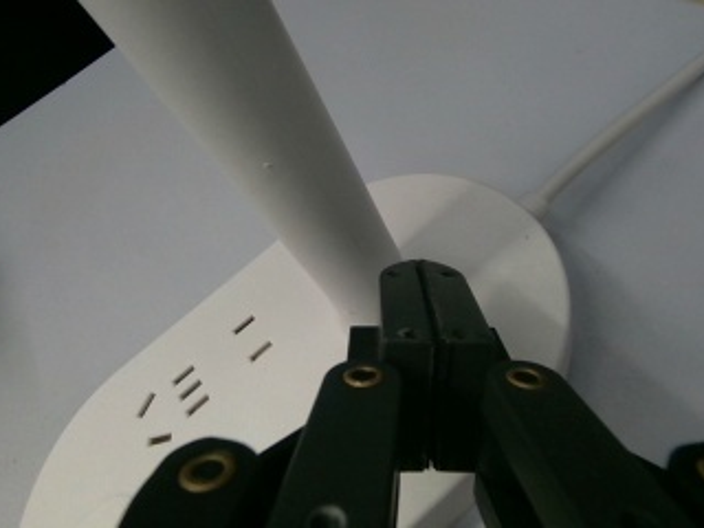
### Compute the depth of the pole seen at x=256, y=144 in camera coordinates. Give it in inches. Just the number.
3.0

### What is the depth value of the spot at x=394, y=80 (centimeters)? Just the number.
23.9

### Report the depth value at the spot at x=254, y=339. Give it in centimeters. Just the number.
14.9

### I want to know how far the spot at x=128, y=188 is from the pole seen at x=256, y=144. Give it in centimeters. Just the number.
23.1

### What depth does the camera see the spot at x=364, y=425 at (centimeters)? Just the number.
6.0

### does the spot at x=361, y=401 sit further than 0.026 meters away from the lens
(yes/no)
Yes.

